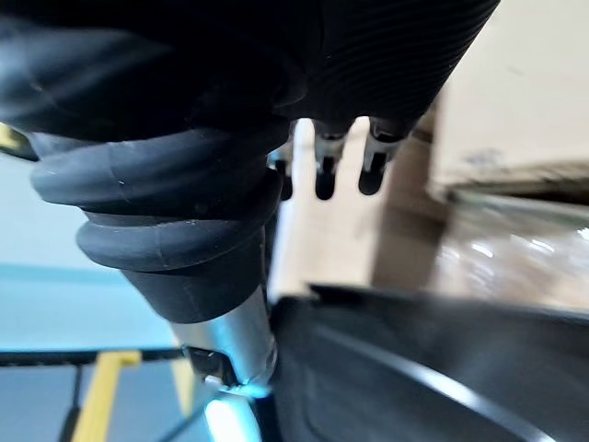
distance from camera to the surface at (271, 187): 8 centimetres
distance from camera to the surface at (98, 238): 8 centimetres
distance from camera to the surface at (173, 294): 10 centimetres
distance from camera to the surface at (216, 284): 10 centimetres
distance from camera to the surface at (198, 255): 8 centimetres
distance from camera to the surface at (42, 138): 7 centimetres
